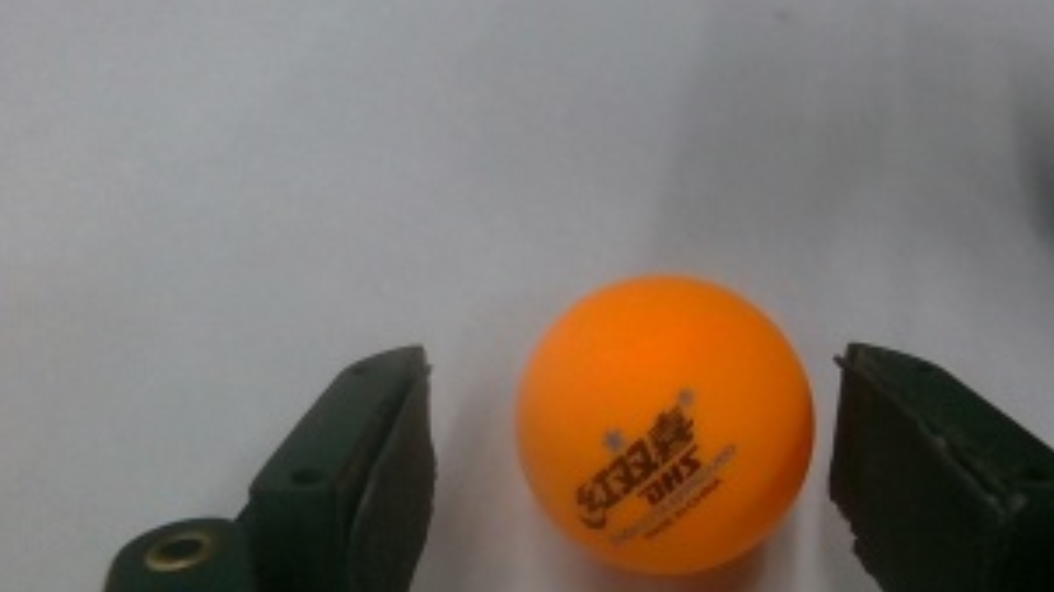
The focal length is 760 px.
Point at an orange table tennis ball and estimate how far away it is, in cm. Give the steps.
Location: (667, 394)
Edge pixels: (516, 425), (814, 425)
Size in the image = 814 - 516 = 298 px
Actual size ~ 3.7 cm
Depth = focal length * actual size / size in the image = 760 * 3.7 / 298 = 9.4 cm
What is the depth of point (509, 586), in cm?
11.2
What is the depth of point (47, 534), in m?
0.11
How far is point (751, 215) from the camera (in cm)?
16.7
